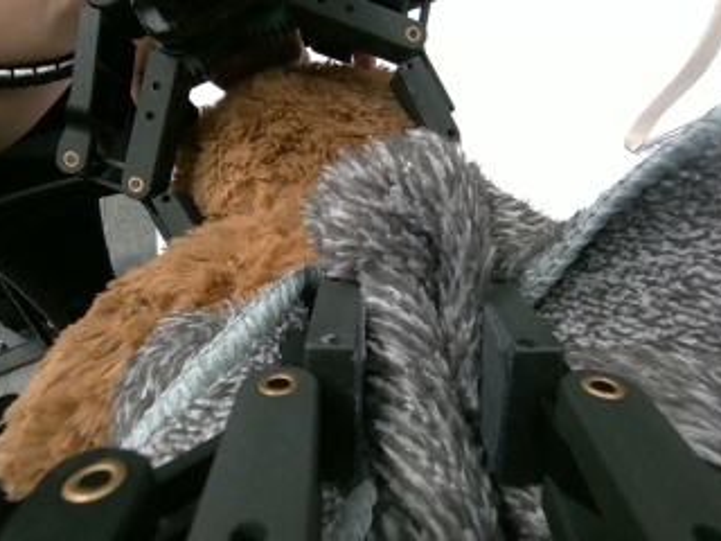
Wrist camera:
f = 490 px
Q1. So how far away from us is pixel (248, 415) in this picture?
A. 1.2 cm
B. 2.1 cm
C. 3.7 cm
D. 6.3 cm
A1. D

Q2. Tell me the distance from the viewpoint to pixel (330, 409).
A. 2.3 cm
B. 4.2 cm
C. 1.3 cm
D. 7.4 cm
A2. D

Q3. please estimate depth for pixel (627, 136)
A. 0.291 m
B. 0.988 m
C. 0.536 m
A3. A

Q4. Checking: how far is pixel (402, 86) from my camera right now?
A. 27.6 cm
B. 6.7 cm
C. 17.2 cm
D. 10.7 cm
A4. C

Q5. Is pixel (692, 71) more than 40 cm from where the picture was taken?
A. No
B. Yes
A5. A

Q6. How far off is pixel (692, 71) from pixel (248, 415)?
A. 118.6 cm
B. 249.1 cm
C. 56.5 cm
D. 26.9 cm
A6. D

